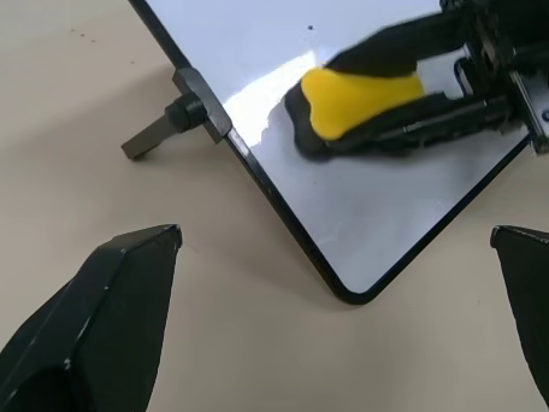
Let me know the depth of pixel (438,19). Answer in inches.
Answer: 7.7 in
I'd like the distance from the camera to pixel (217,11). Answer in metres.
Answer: 0.210 m
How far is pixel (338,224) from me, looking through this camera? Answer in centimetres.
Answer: 21.0 cm
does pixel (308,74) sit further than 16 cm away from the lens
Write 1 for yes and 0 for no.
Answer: 1
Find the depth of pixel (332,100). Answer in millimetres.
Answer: 198 mm
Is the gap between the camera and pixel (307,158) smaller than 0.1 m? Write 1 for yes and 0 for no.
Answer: 0
